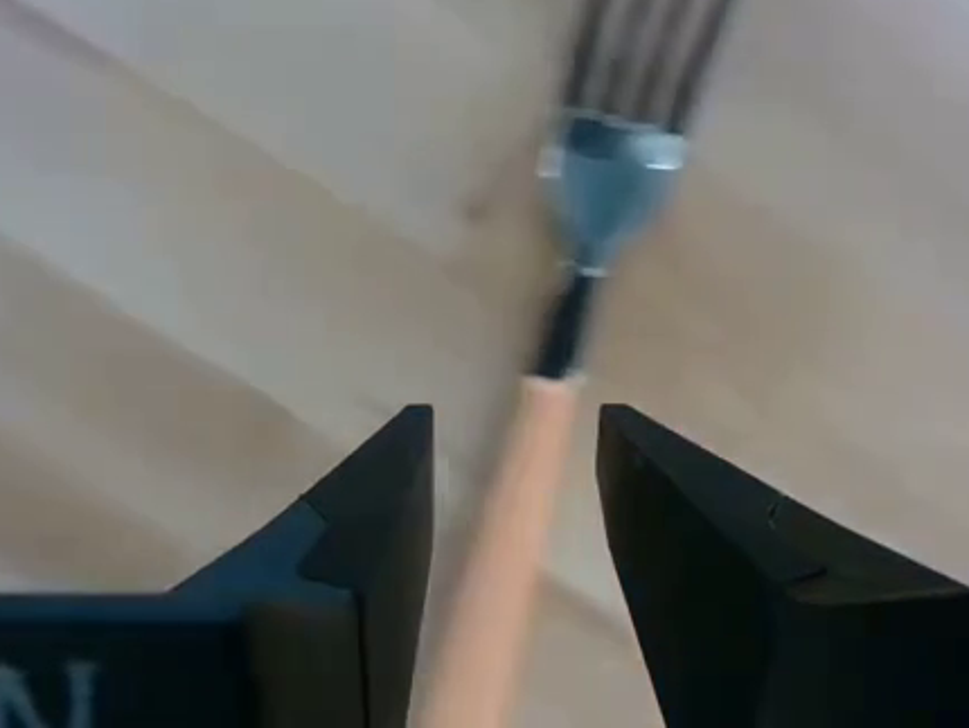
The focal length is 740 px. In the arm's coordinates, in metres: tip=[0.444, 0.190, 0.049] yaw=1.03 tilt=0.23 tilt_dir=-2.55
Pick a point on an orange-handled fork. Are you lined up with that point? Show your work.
Orange-handled fork: pixel (539, 447)
Spot straight below the gripper: (558, 358)
Gap right in the picture ~ -0.004 m
Gap up in the picture ~ -0.021 m
Picture right, in the arm's axes = (cos(yaw), sin(yaw)) = (cos(1.03), sin(1.03)) = (0.515, 0.857)
Picture up, in the arm's axes = (-sin(yaw), cos(yaw)) = (-0.857, 0.515)
Move = gap right * picture right + gap up * picture up = -0.004 * (0.515, 0.857) + (-0.021) * (-0.857, 0.515) = (0.016, -0.014) m
Goal = tip + move = (0.444, 0.190) + (0.016, -0.014) = (0.460, 0.176) m
Length of the move = sqrt(0.016**2 + (-0.014)**2) = 0.021 m
Lined up (within 0.02 m)? 0.021 >= 0.02, so no
